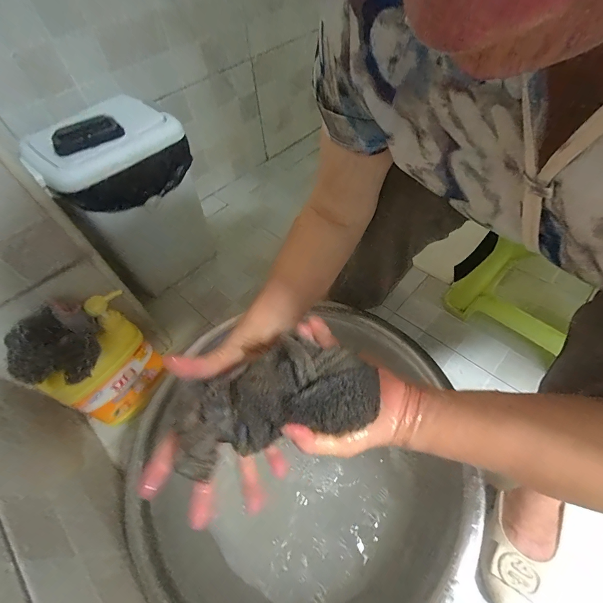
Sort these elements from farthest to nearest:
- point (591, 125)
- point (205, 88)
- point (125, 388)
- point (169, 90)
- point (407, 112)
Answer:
point (205, 88) > point (169, 90) > point (125, 388) > point (407, 112) > point (591, 125)

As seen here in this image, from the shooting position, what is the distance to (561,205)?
0.197 meters

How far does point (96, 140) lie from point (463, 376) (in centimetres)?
79.3

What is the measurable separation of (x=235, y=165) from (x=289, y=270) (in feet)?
2.593

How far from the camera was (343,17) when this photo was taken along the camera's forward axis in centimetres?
20.3

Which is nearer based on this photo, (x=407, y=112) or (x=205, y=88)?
(x=407, y=112)

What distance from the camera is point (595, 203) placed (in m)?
0.179

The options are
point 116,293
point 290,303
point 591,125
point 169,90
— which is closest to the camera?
point 591,125

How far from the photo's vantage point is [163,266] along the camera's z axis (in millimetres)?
735

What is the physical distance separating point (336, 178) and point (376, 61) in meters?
0.189

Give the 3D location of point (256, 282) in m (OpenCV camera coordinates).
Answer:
(-0.146, -0.062, 1.030)

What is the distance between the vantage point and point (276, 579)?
0.419 metres

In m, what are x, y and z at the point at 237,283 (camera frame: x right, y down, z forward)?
(-0.197, -0.054, 0.979)

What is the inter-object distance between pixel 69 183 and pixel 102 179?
50mm

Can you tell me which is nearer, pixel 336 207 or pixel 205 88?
pixel 336 207

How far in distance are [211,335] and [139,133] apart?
382mm

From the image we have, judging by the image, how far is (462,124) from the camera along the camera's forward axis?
0.232 metres

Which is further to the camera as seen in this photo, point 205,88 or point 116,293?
point 205,88

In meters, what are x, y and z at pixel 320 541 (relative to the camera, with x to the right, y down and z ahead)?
(0.027, 0.335, 0.442)

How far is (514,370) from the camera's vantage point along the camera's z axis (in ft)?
2.037

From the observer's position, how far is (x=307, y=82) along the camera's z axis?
1009mm

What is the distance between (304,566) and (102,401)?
38.8 centimetres

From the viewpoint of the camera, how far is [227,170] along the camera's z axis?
3.319 ft
